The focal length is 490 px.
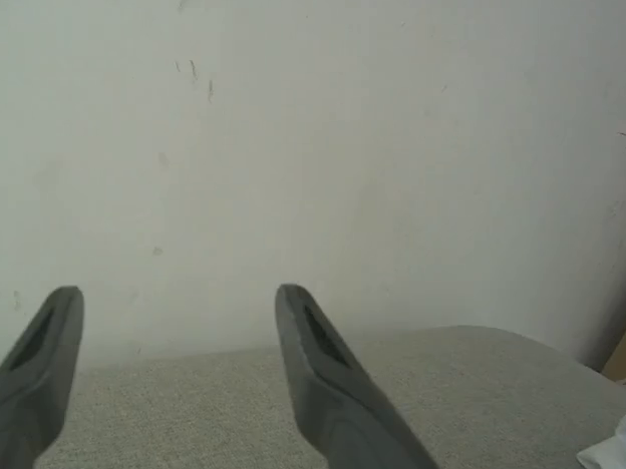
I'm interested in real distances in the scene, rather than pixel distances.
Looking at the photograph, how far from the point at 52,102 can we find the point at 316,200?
275 mm

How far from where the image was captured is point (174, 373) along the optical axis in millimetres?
322

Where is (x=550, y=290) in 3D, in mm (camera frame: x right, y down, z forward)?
(363, 87, 875)

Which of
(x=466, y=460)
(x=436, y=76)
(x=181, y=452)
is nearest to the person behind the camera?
(x=181, y=452)

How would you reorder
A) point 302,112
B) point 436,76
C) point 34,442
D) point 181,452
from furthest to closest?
point 436,76 > point 302,112 > point 181,452 > point 34,442

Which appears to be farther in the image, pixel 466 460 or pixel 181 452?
pixel 466 460

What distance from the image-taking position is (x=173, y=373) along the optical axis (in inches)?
12.68

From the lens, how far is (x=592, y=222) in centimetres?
85.8

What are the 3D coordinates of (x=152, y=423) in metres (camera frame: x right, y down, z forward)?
(-0.091, 0.109, 0.273)

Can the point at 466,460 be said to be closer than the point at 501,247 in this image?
Yes

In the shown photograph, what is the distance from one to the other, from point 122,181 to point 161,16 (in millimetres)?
131

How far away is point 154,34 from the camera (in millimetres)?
354

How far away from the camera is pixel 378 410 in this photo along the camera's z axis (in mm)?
72

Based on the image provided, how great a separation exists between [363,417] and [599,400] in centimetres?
40.6

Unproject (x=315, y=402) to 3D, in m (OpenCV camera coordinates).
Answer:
(0.000, 0.025, 0.076)

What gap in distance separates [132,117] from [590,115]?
0.617 metres

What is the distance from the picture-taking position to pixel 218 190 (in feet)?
1.452

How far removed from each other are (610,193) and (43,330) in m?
0.915

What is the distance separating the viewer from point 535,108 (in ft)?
2.151

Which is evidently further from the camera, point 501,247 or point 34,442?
point 501,247

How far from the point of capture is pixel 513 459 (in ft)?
1.038

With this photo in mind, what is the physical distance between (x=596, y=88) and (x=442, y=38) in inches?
11.64

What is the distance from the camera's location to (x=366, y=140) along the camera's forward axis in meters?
0.527
